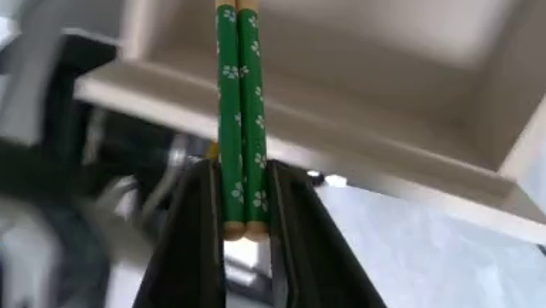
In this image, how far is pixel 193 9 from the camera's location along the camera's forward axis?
0.498 metres

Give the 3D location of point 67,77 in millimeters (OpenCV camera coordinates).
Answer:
(-329, -124, 713)

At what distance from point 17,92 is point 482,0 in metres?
0.624

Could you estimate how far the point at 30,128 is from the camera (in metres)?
0.692

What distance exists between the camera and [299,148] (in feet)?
1.296

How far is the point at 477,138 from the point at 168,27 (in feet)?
1.034

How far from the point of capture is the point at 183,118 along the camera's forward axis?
1.242ft

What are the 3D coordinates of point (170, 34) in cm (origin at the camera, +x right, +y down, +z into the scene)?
(-10.7, -12.4, 48.0)

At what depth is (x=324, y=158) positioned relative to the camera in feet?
1.288

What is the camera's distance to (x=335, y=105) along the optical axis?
0.482 m

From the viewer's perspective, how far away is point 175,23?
48.5cm

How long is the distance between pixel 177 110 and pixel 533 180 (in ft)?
2.449

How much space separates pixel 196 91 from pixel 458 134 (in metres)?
0.268

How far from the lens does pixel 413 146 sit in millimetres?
422
